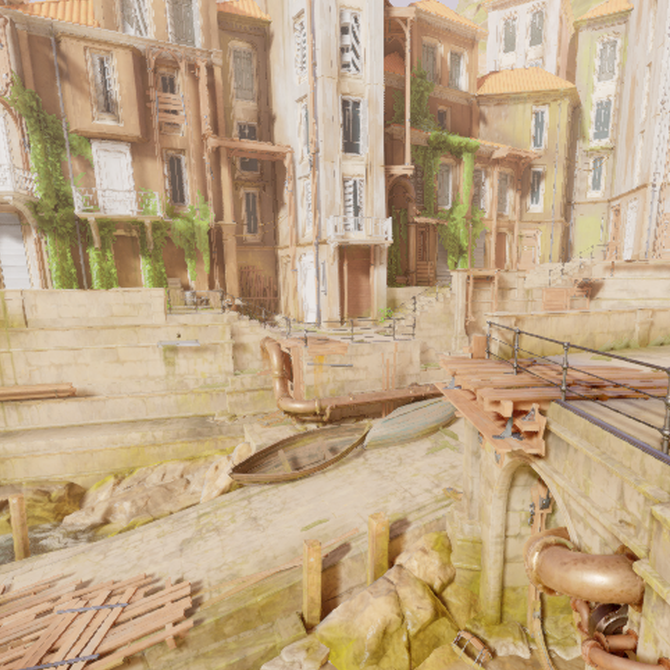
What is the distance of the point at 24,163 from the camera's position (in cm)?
2273

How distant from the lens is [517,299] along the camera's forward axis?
25322 millimetres

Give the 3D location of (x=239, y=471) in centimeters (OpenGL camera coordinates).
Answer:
(-329, -492, -1581)

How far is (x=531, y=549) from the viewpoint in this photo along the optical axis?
533 centimetres

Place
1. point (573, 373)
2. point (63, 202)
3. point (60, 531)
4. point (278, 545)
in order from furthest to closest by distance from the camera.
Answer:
1. point (63, 202)
2. point (60, 531)
3. point (278, 545)
4. point (573, 373)

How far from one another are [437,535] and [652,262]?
909 inches

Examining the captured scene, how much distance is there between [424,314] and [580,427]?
17.5 m

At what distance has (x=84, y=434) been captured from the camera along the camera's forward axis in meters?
18.6

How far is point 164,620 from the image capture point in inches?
398

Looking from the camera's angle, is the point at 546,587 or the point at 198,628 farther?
the point at 198,628

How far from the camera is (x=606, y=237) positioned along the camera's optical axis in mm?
31952

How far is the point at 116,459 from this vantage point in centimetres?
1840

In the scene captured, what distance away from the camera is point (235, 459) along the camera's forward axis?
17.3 meters

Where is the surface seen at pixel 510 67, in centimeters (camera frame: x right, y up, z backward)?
(1571, 2332, -3999)

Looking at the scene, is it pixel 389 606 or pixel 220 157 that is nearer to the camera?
pixel 389 606

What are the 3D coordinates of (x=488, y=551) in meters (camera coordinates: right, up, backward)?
(3.64, -5.11, -9.76)

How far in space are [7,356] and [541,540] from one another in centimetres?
2117

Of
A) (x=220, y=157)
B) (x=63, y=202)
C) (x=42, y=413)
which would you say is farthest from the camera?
(x=220, y=157)

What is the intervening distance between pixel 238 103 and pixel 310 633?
89.3 feet

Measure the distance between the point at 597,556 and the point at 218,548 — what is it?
1092 cm

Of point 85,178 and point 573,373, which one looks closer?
point 573,373

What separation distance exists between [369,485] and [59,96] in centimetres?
2299

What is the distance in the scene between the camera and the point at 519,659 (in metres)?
9.18
